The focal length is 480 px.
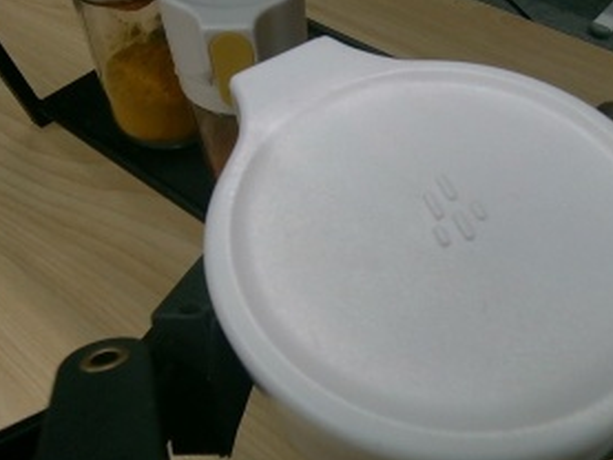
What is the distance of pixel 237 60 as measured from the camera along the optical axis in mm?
182

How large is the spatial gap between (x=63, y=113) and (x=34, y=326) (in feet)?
0.50

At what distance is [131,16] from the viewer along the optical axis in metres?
0.25

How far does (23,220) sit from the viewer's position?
1.034 ft

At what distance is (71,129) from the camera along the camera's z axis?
335 mm

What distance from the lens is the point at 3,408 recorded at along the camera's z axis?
249 mm

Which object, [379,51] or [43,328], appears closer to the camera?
[43,328]

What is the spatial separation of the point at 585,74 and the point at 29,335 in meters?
0.43

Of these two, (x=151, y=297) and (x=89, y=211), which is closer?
(x=151, y=297)

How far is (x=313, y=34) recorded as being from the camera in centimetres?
39.4

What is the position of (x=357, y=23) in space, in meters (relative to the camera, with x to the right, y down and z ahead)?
(0.046, -0.186, 0.425)

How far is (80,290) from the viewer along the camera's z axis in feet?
0.93

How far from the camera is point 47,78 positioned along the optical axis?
396mm

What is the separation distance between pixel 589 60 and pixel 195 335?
0.43 m

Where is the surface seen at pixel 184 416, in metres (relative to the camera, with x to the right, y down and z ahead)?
(-0.019, 0.030, 0.080)

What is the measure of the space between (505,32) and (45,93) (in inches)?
15.00

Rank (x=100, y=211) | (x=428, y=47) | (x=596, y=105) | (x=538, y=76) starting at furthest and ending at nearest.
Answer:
(x=428, y=47) > (x=538, y=76) > (x=596, y=105) > (x=100, y=211)

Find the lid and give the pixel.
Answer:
(454, 255)
